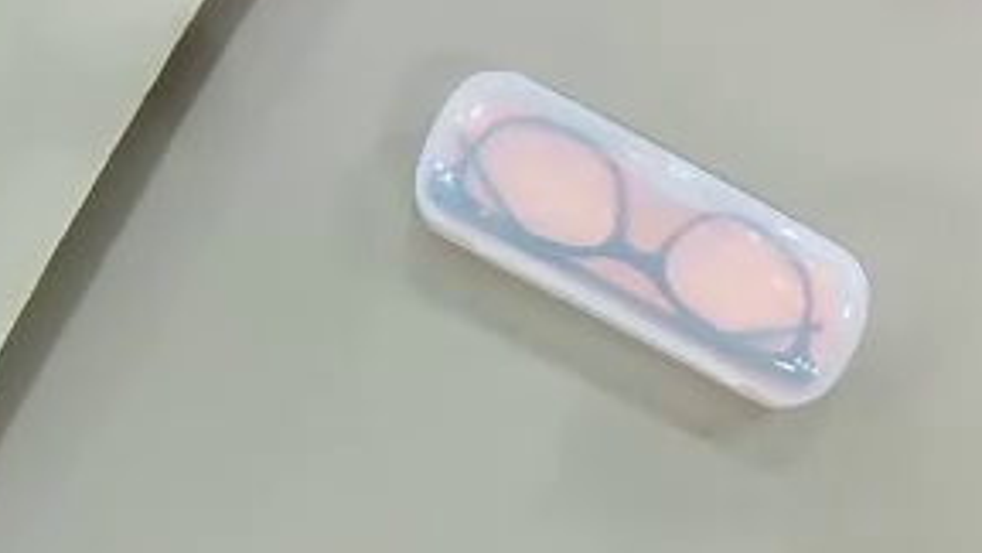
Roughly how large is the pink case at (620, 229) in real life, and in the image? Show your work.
True size ≈ 16.7 cm
Endpoints: (430, 129), (849, 350)
Size in pixels = √((849 − 430)² + (350 − 129)²) = 474 px
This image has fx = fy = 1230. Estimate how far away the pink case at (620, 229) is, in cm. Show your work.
Distance from the camera = focal length × true size / size in pixels = 1230 × 16.7 / 474 = 43.3 cm
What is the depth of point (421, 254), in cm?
42.3
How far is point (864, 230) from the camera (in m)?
0.432
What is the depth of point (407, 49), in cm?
42.9
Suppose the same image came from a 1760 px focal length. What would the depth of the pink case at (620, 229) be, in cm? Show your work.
Distance from the camera = focal length × true size / size in pixels = 1760 × 16.7 / 474 = 62.0 cm
